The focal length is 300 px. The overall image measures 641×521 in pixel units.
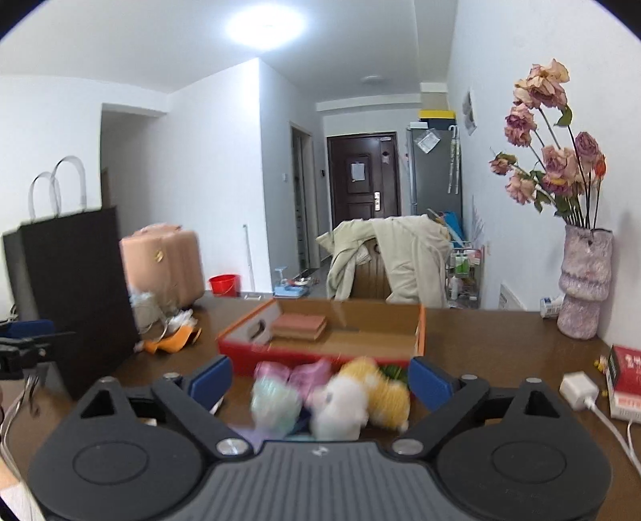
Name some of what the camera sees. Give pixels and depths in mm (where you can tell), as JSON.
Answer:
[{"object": "black paper bag", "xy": [76, 289], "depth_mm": 411}, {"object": "orange cardboard box", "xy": [248, 333], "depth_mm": 551}, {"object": "white charger", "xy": [579, 391]}, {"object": "red box", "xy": [627, 373]}, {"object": "pink sponge", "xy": [299, 325], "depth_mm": 602}]

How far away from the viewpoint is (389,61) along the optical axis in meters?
2.624

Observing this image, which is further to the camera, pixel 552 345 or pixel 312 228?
pixel 312 228

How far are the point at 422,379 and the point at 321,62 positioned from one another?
3676mm

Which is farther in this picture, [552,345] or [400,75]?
[400,75]

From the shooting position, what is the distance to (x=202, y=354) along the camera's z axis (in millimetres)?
560

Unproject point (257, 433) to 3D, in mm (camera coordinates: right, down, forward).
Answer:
(-73, 161, 304)

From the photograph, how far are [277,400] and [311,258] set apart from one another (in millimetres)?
4155

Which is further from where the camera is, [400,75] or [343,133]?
[343,133]

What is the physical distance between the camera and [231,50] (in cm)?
215.6

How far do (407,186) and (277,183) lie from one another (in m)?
2.265

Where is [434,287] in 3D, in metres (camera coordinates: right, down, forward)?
(0.449, -0.011, 1.134)

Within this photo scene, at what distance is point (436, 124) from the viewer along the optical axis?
2.605 m

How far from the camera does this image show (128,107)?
7.782ft

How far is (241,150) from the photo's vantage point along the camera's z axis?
278.2 centimetres

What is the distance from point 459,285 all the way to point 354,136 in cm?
348.9

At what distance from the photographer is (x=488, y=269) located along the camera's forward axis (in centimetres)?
170.1

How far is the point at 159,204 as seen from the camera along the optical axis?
130.47 inches
